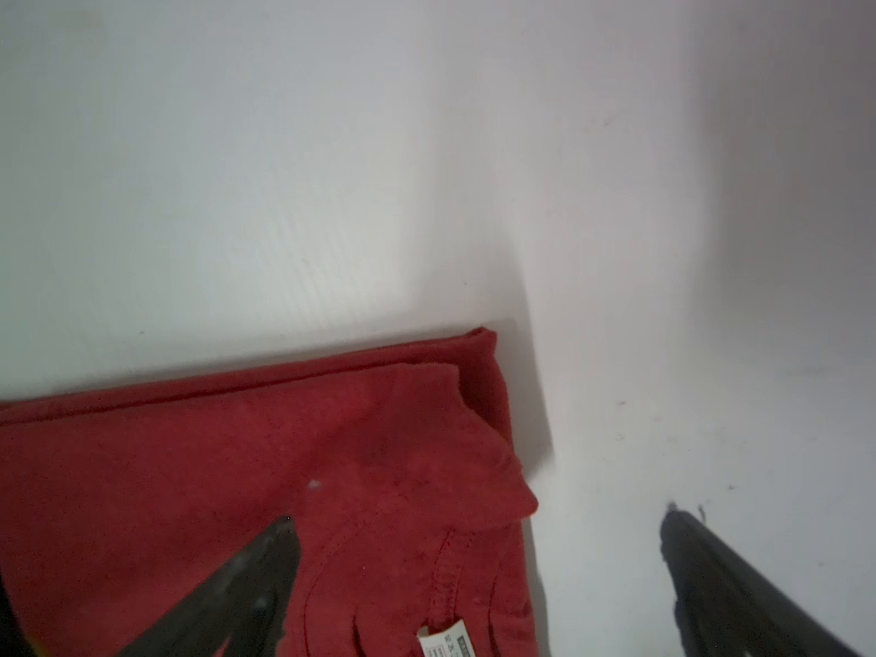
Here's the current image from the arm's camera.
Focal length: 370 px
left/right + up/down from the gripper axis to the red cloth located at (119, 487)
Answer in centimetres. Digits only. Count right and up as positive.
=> (-14.2, -3.2)
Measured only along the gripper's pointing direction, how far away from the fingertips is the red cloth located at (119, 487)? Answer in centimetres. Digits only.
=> 4.0
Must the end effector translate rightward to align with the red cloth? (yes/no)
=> No
